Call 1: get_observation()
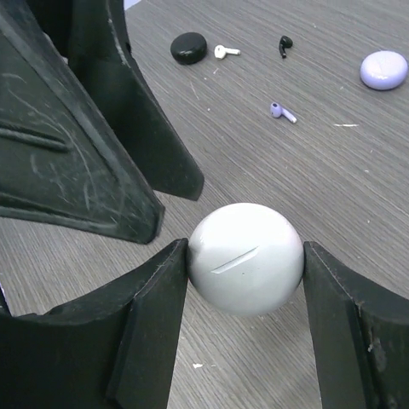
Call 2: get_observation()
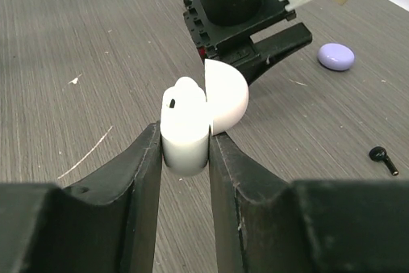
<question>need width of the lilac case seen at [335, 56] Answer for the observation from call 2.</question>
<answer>4.8 cm</answer>
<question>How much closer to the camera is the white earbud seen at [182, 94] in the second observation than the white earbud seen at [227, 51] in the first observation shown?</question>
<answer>29.9 cm</answer>
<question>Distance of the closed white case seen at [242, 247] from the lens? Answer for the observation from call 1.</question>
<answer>12.9 cm</answer>
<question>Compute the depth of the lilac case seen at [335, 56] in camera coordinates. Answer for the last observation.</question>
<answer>43.7 cm</answer>
